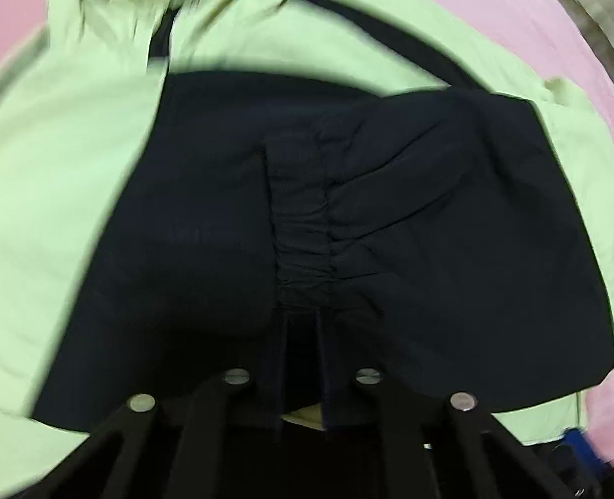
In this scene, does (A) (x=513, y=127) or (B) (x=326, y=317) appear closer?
(B) (x=326, y=317)

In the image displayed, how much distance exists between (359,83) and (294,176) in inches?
2.98

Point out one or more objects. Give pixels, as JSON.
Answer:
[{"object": "pink bed", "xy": [596, 68]}]

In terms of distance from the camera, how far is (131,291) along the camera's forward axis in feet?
0.398

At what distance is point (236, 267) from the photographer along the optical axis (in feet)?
0.423

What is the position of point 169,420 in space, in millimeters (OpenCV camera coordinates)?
(-36, 46, 67)

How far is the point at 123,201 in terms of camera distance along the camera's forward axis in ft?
0.424

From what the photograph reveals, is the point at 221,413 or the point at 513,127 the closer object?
the point at 221,413

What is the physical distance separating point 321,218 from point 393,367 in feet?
0.251

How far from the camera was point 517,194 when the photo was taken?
159 mm

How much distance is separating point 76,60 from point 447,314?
0.276 meters

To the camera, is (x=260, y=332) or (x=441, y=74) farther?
(x=441, y=74)

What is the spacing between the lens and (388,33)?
17.9 cm

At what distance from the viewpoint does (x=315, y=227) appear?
0.447 feet

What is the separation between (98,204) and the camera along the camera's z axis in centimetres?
12.8

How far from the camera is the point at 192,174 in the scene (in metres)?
0.133

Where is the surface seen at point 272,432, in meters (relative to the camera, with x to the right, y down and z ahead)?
(-0.008, 0.045, 0.066)

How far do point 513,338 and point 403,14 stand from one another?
0.253 meters
